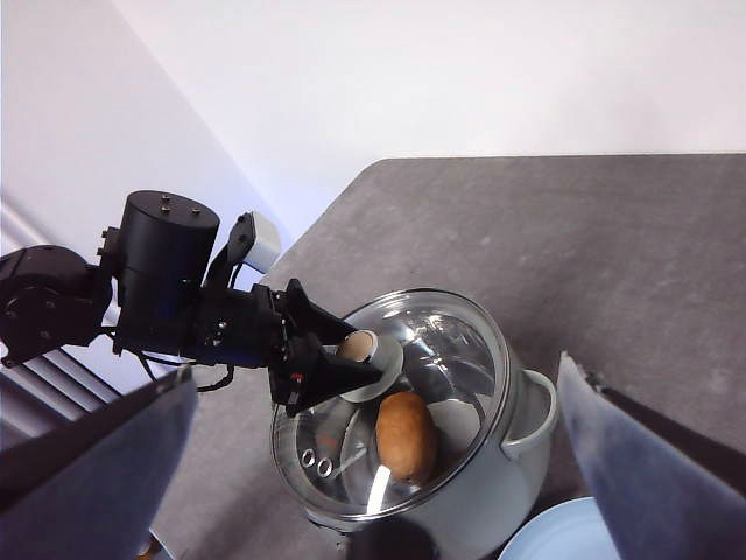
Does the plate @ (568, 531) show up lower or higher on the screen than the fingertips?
In the camera image, the plate @ (568, 531) appears lower than the fingertips.
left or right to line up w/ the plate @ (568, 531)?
Relative to the gripper, the plate is on the right.
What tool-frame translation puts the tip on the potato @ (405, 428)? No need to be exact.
Seen from the gripper's frame, the fingertips reach the potato @ (405, 428) by moving 1in right, 9in down and 11in forward.
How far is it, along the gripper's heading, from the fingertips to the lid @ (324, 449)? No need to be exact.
Projected onto the approach axis, the distance from the fingertips to the lid comes to 13in.
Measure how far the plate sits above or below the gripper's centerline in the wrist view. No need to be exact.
The gripper-frame vertical offset from the gripper line to the plate comes out to 11in down.
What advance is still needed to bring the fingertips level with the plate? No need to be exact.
Along the tool axis, the plate sits beyond the tool tip by 9in.
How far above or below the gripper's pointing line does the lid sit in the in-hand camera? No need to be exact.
Viewed through the wrist-mounted camera, the lid is displaced vertically from the gripper's boresight by 11in down.
